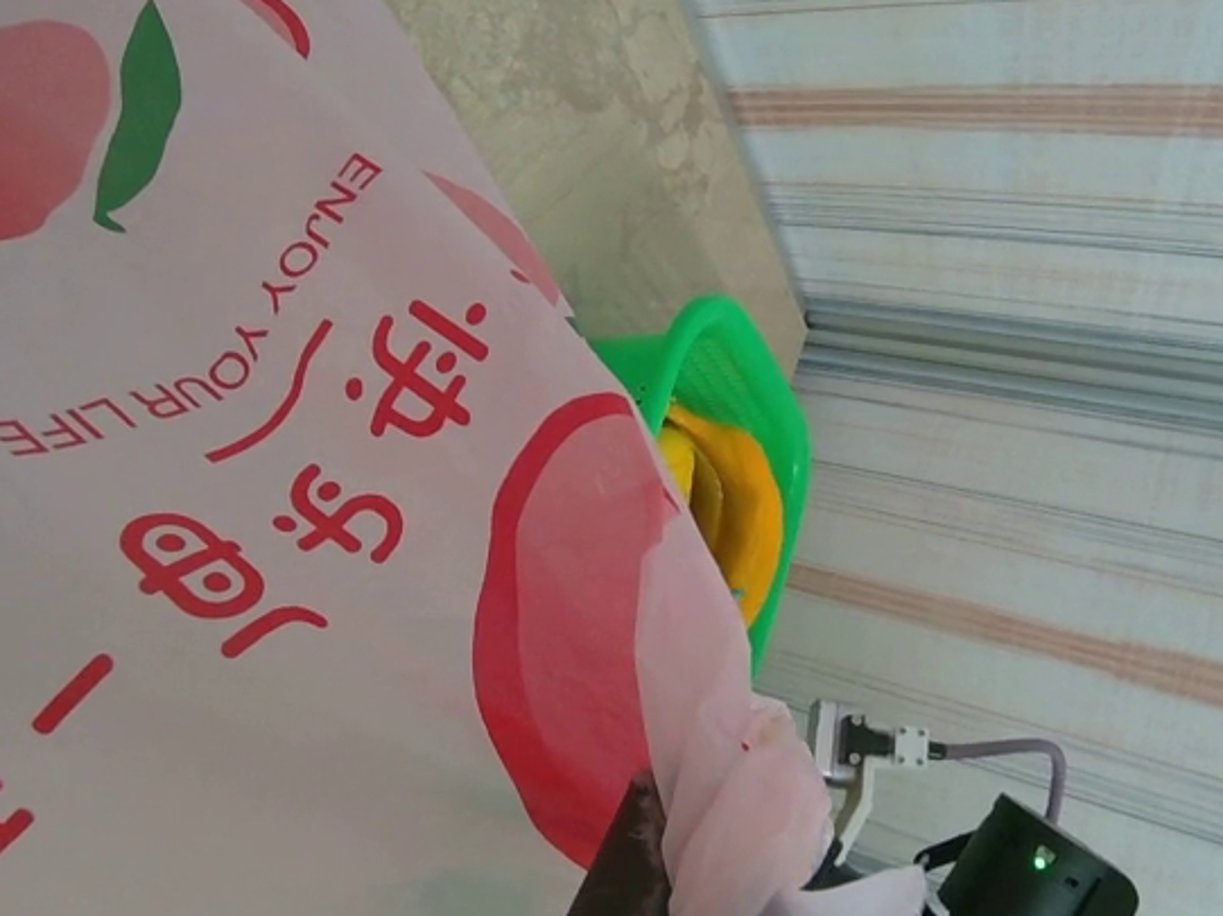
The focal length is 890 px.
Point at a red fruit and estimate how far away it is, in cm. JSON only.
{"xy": [28, 87], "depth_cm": 22.1}
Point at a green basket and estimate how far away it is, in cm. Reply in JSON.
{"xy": [710, 363], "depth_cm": 48.5}
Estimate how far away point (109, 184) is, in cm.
23.1
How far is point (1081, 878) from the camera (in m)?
0.383
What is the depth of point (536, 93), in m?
0.432
